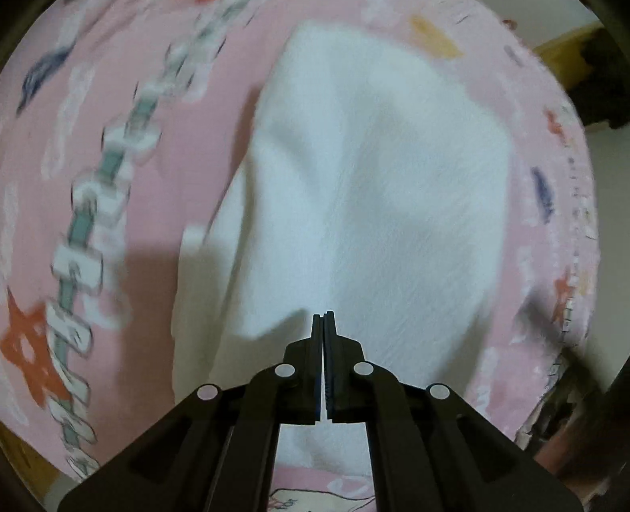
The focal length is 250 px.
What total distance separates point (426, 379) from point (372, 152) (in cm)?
20.5

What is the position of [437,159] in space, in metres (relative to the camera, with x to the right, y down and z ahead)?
(0.108, -0.086, 0.188)

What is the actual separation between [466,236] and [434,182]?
64mm

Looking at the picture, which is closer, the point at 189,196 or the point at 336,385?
the point at 336,385

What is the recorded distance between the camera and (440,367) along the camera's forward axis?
7.95 inches

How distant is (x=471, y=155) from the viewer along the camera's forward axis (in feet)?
0.692

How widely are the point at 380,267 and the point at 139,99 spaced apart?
23.2 centimetres

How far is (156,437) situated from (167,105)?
0.200 m

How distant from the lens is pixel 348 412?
0.201 feet

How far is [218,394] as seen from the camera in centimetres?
6.3

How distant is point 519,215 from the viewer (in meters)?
0.257

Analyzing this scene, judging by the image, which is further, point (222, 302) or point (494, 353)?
point (494, 353)

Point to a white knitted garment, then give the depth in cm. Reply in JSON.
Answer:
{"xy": [376, 201], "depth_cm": 16.8}

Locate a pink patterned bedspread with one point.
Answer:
(77,194)

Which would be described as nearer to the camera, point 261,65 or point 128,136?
point 128,136

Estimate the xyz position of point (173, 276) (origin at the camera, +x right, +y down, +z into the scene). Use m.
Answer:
(-0.092, 0.013, 0.141)

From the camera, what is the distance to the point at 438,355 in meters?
0.199

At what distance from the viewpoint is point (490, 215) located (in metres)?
0.224

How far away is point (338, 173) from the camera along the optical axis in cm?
15.8
